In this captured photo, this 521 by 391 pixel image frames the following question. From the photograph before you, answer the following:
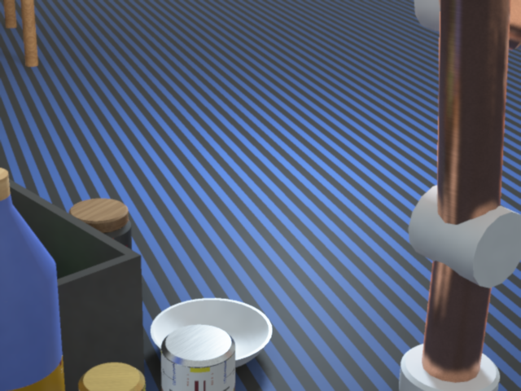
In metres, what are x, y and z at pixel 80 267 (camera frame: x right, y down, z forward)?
(-0.181, 0.073, 0.928)

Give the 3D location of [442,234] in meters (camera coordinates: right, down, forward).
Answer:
(0.170, 0.036, 0.859)

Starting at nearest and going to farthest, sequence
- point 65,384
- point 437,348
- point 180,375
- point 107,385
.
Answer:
point 107,385 → point 180,375 → point 65,384 → point 437,348

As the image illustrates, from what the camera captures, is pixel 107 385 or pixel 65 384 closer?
pixel 107 385

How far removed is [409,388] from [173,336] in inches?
10.25

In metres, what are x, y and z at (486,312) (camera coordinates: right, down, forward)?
(0.221, 0.114, 0.901)

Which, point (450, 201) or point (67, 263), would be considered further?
point (67, 263)

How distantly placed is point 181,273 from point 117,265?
345 mm

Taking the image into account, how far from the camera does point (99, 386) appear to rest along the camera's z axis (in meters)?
0.728

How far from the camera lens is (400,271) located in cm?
120.4

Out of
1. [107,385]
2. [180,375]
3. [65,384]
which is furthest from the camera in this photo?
[65,384]

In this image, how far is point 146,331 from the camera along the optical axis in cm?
105.3

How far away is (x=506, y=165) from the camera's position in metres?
1.565

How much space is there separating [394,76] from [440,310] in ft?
4.003

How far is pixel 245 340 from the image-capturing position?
3.373 feet

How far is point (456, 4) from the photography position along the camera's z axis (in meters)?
0.758

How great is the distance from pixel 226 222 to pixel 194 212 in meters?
0.060

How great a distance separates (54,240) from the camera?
0.956m

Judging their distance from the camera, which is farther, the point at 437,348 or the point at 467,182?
the point at 437,348

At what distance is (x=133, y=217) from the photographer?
133.4 centimetres

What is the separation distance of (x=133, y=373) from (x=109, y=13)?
1.956 m

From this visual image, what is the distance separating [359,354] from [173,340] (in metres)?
0.283

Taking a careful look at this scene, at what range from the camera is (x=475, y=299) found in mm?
881
